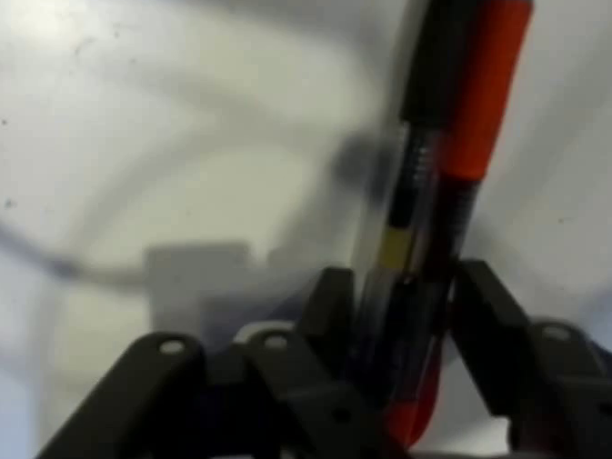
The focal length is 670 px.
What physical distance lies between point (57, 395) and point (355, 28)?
118 millimetres

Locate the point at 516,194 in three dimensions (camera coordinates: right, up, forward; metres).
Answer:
(0.052, 0.009, 0.169)

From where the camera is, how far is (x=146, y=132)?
5.85 inches

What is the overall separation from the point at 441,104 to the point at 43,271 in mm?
100

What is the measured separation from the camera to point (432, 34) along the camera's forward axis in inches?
5.53

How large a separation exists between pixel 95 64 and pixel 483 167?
8.8cm

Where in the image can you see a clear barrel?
(441,33)

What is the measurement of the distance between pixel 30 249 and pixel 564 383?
0.387 ft

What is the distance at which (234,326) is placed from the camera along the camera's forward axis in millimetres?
170

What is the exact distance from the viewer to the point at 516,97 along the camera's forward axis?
15.9cm

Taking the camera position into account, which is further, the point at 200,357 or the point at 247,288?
the point at 247,288

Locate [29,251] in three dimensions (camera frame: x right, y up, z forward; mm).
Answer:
(-65, -5, 155)

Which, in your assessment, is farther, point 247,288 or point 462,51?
point 247,288

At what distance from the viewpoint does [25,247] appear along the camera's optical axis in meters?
0.154

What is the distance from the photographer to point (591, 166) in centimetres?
17.0

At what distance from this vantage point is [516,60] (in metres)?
0.144

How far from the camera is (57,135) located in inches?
5.75

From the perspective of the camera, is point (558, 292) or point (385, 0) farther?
point (558, 292)
